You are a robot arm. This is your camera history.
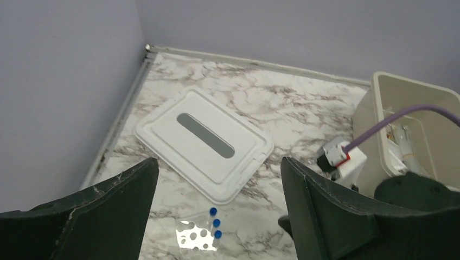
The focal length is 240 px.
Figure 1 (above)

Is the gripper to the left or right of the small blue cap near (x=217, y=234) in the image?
Right.
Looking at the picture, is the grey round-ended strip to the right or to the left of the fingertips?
Left.
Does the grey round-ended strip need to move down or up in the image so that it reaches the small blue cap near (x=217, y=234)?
Down.
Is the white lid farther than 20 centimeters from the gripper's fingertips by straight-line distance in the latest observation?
Yes.
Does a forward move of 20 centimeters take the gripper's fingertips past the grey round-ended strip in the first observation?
No.
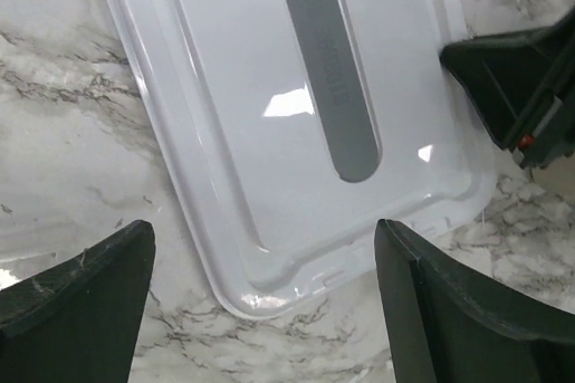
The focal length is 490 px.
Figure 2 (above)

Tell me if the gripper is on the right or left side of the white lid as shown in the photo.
Right.
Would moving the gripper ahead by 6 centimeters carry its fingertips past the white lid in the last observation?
No.
